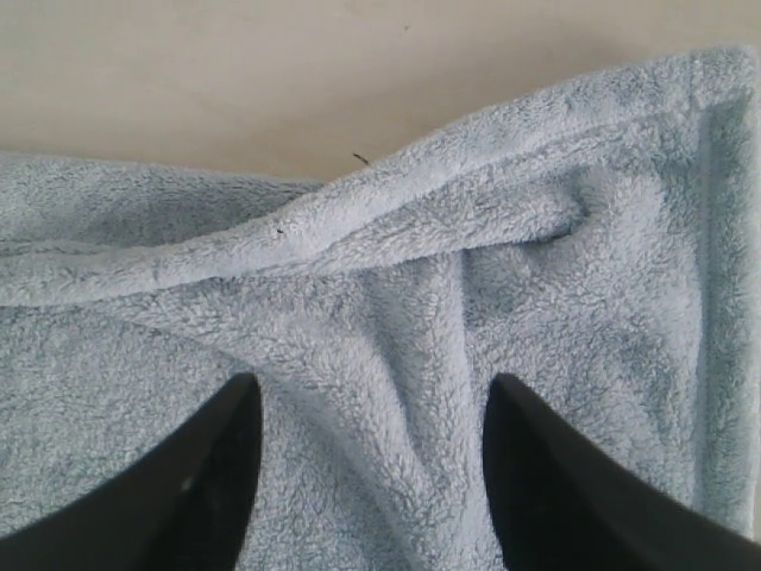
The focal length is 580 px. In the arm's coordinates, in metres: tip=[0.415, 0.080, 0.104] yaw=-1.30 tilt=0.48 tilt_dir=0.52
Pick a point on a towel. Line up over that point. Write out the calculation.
Towel: at (564, 240)
Spot straight below the gripper: (406, 376)
Gap right in the image ~ 0.058 m
Gap up in the image ~ 0.053 m
Image right, in the arm's axes = (cos(yaw), sin(yaw)) = (cos(-1.30), sin(-1.30)) = (0.267, -0.964)
Image up, in the arm's axes = (-sin(yaw), cos(yaw)) = (0.964, 0.267)
Move = gap right * image right + gap up * image up = 0.058 * (0.267, -0.964) + 0.053 * (0.964, 0.267) = (0.067, -0.042) m
New position = tip + move = (0.415, 0.080) + (0.067, -0.042) = (0.482, 0.038) m
Length of the move = sqrt(0.067**2 + (-0.042)**2) = 0.079 m
Lined up before moving (within 0.02 m)? 0.079 >= 0.02, so no
